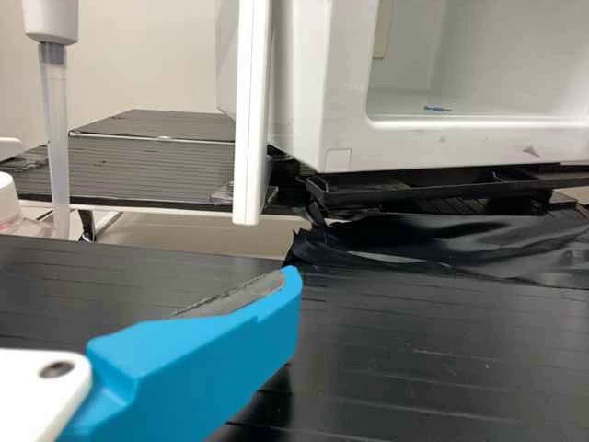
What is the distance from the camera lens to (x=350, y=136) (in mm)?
291

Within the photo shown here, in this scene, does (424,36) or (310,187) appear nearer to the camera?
(310,187)

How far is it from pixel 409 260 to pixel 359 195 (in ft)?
0.22

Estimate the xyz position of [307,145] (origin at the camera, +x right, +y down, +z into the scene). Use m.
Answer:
(0.010, -0.053, 0.294)

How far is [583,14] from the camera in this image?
1.319 ft

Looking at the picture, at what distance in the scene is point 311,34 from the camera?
0.869 ft

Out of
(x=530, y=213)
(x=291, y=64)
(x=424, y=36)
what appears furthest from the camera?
(x=424, y=36)

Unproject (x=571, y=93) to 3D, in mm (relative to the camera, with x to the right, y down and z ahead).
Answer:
(278, -127, 417)

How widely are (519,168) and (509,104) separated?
0.13 metres

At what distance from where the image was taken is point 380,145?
0.991ft

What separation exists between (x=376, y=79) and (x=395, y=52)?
41 mm

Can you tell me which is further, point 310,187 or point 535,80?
point 535,80

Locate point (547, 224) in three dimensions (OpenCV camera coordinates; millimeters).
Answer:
(228, 3, 376)

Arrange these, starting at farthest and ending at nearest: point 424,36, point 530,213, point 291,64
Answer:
point 424,36 → point 530,213 → point 291,64

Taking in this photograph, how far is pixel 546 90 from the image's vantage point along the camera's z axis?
0.44m

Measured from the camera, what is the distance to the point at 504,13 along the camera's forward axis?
0.48m

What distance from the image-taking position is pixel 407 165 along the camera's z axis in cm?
31.7

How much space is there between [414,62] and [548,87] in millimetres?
190

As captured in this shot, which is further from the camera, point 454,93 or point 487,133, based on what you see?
point 454,93

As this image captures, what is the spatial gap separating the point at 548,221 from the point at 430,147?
151 mm

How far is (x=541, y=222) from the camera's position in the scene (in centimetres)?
37.7

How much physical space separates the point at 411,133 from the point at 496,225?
0.13 meters

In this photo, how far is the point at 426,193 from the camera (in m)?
0.35
